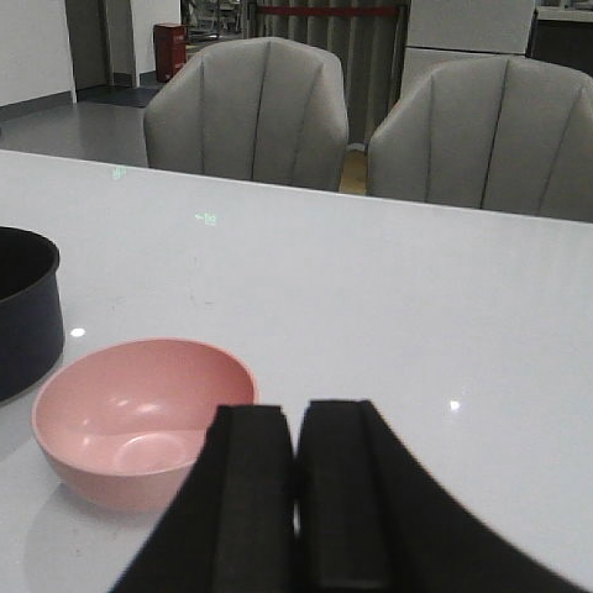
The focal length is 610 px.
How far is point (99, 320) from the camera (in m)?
0.56
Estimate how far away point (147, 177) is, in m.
0.97
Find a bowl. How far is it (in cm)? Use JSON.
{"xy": [120, 419], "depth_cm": 40.9}
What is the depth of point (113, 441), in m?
0.40
